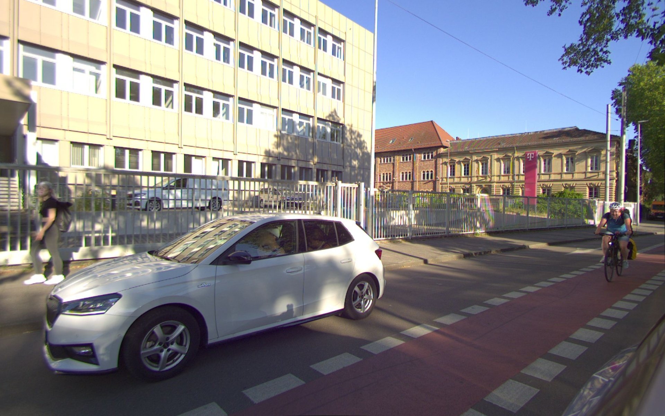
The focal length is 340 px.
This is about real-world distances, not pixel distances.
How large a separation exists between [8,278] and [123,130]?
66.2 ft

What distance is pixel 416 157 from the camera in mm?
64731

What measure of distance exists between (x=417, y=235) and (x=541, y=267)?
5395 millimetres

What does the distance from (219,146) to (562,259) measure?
24998 millimetres

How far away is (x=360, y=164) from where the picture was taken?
4163 cm

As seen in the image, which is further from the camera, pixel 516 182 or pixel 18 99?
pixel 516 182

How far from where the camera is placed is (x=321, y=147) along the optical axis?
37.1 meters

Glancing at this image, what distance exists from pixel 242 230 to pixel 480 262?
307 inches

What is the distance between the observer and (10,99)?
40.1ft

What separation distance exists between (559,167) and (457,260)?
49.0 meters

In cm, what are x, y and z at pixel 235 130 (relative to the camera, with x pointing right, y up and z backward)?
(-793, 603, -2943)

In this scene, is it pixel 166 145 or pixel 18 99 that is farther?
pixel 166 145

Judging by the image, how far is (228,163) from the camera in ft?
96.8

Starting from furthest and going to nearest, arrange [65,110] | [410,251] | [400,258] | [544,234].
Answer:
[65,110] → [544,234] → [410,251] → [400,258]

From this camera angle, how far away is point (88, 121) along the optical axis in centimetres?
2200

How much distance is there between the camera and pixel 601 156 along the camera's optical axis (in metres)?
45.9

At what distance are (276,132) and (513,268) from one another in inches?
1074

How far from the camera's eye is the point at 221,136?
28751mm

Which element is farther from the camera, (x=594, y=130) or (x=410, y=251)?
(x=594, y=130)

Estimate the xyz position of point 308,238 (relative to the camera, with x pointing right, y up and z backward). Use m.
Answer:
(-0.25, -0.41, -4.22)

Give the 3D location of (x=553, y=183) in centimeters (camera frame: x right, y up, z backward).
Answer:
(3217, 283, -4912)

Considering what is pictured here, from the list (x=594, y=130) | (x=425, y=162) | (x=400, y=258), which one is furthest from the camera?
(x=425, y=162)

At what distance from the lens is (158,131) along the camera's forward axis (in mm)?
25025
